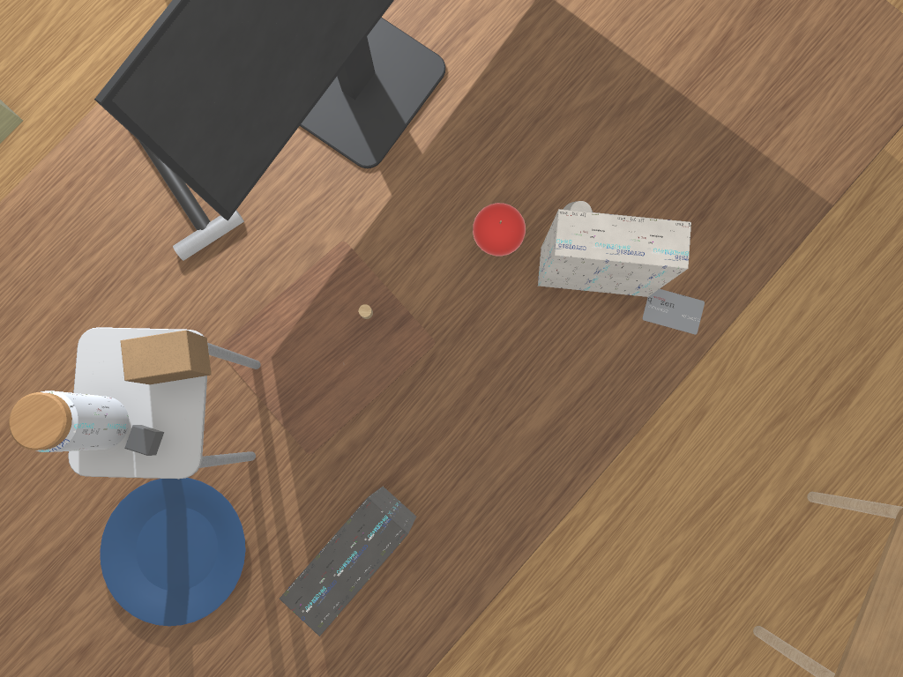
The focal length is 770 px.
Depth reading at the box at (x=613, y=253)? Use meters.
approx. 0.98m

Depth reading at the plate at (x=172, y=551)? Use meters.
approx. 1.14m

Depth reading at the jar at (x=68, y=421)? Use meters.
approx. 0.75m

Depth reading at the point at (x=355, y=103)? Use meters.
approx. 1.21m

Depth reading at the point at (x=667, y=305)? Use meters.
approx. 1.18m

Depth reading at the point at (x=388, y=125)? Use meters.
approx. 1.21m

What's the as-the-crow-flies distance from the jar at (x=68, y=421) to the plate at (x=172, y=551)? Use meters.
approx. 0.46m

Check whether the distance from the camera to the point at (x=885, y=491) exceeds 1m.
yep

